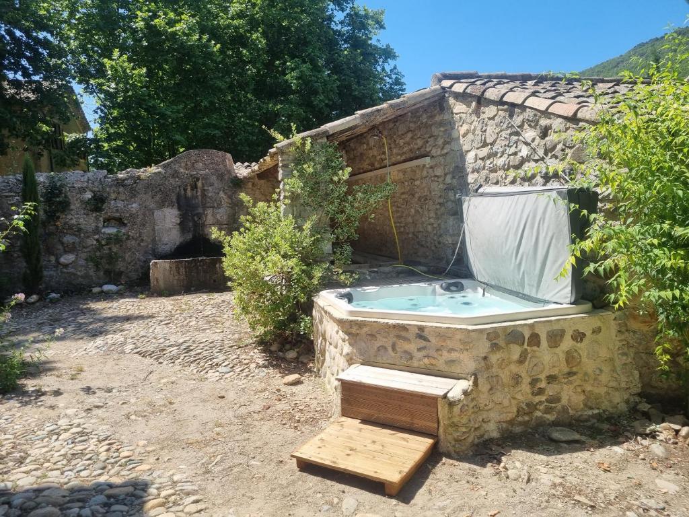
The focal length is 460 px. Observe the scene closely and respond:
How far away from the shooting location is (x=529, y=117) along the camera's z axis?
4.69 meters

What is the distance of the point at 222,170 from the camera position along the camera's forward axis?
9.44 m

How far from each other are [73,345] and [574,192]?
19.3 ft

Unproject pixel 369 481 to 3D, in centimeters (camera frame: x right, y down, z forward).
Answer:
(16, 145, 299)

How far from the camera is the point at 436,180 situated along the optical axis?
6.64m

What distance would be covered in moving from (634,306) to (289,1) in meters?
12.1

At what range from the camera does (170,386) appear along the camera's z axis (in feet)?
15.3

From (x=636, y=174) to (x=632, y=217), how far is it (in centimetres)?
41

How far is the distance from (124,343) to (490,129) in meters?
5.13

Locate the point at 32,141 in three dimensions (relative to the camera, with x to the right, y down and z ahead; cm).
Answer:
(-704, -265, 1041)

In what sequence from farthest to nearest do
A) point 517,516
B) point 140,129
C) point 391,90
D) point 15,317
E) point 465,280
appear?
point 391,90
point 140,129
point 15,317
point 465,280
point 517,516

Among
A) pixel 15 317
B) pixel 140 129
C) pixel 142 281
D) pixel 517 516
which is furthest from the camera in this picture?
pixel 140 129

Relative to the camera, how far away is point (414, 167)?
23.5ft

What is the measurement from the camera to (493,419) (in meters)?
3.46

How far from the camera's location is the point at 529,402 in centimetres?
357

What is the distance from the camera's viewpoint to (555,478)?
9.82ft

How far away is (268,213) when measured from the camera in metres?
5.75

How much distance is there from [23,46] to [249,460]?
1099 centimetres

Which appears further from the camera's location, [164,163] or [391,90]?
[391,90]

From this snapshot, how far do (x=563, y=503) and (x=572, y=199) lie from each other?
2182mm

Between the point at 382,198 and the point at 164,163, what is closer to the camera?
the point at 382,198

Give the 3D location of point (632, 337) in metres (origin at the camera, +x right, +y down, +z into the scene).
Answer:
(2.39, 0.66, 3.83)

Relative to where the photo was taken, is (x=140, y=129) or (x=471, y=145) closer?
(x=471, y=145)
